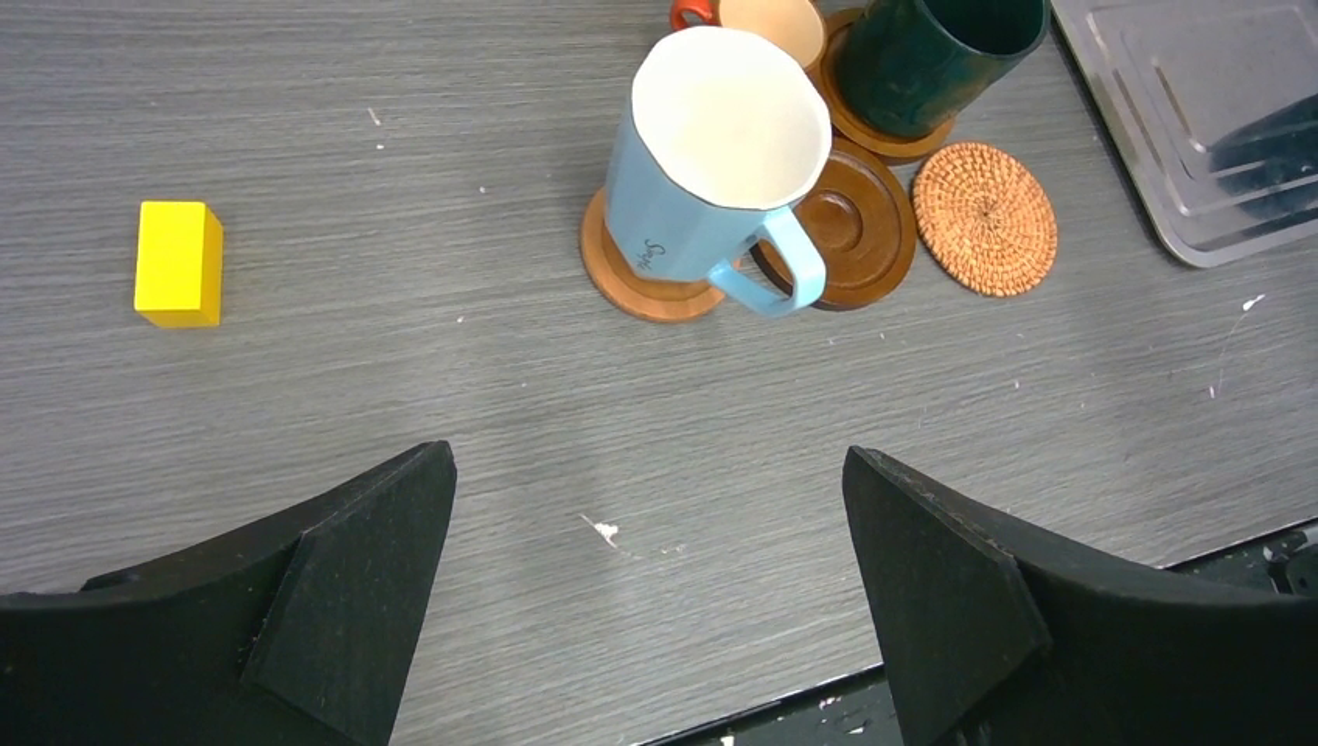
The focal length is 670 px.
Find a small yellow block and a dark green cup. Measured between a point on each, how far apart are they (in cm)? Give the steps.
Small yellow block: pixel (181, 233), depth ≈ 28.9 cm
Dark green cup: pixel (931, 50), depth ≈ 35.1 cm
Offset in the image plane ≈ 36.8 cm
Depth offset = 35.1 - 28.9 = 6.2 cm
Distance = √(offset in the image plane² + depth offset²) = √(36.8² + 6.2²) = 37.3 cm
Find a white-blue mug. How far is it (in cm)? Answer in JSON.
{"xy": [725, 132], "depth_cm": 26.2}
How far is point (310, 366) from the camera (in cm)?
31.4
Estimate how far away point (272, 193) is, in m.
0.328
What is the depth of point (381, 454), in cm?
31.2
